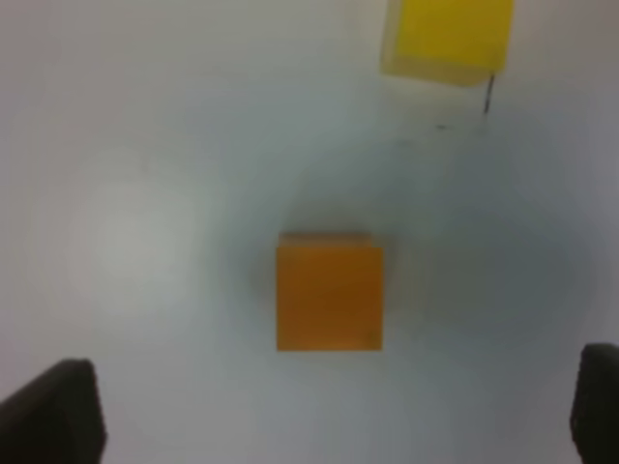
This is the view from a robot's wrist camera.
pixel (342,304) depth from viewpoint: 0.221 meters
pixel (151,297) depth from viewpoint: 0.251 meters
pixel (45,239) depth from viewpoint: 0.247 meters
